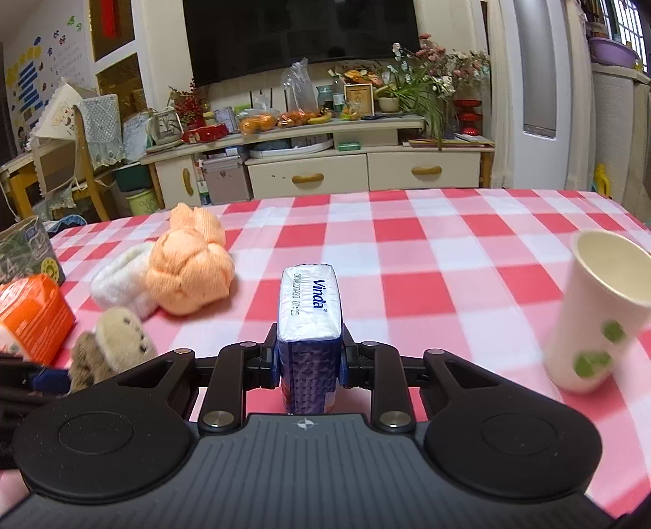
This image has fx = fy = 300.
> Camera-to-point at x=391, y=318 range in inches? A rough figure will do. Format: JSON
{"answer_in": 8}
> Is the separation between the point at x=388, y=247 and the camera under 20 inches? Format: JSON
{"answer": true}
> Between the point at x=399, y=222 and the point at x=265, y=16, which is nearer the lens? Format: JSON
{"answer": "point at x=399, y=222"}
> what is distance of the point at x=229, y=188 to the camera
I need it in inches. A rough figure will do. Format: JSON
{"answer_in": 52}
